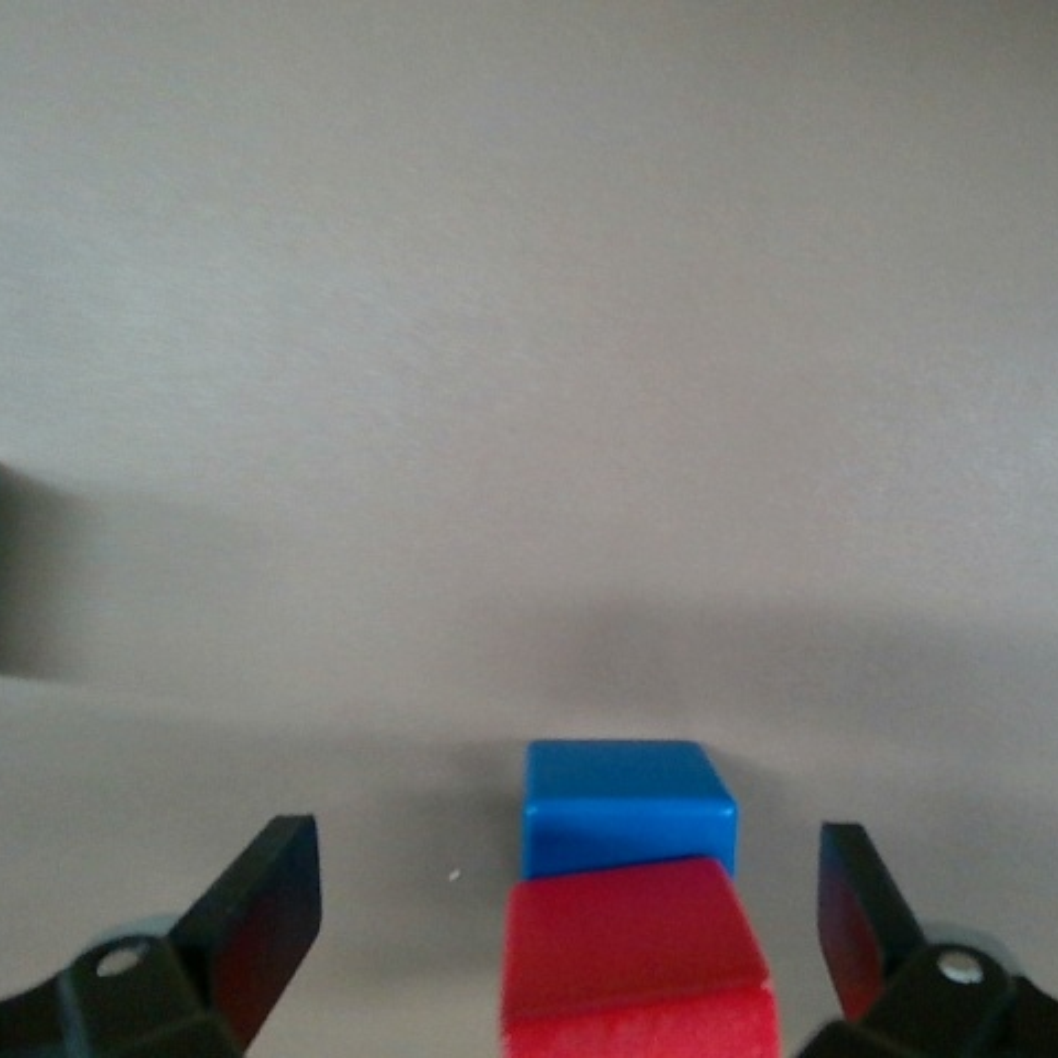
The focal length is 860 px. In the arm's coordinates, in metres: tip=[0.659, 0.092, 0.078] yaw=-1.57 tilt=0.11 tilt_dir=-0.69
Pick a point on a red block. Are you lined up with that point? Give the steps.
Red block: at (631, 955)
Where the gripper would land: (574, 768)
Error right in the picture ≈ 0.010 m
Error up in the picture ≈ -0.022 m
Picture right, in the arm's axes = (cos(yaw), sin(yaw)) = (cos(-1.57), sin(-1.57)) = (0.001, -1.000)
Picture up, in the arm's axes = (-sin(yaw), cos(yaw)) = (1.000, 0.001)
Move = error right * picture right + error up * picture up = 0.010 * (0.001, -1.000) + (-0.022) * (1.000, 0.001) = (-0.022, -0.010) m
Target = tip + move = (0.659, 0.092) + (-0.022, -0.010) = (0.637, 0.082) m
Length of the move = sqrt((-0.022)^2 + (-0.010)^2) = 0.024 m
Lined up (within 0.02 m)? 0.024 >= 0.02, so no
